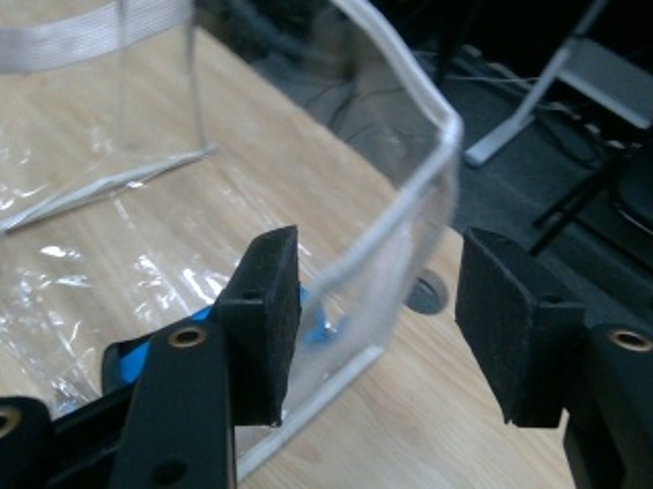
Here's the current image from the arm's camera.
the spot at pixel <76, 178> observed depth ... 0.37 m.
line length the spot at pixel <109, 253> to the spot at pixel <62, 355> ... 0.08 m.
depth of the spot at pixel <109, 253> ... 0.34 m.
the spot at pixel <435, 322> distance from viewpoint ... 0.37 m.
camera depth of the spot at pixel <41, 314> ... 0.30 m.
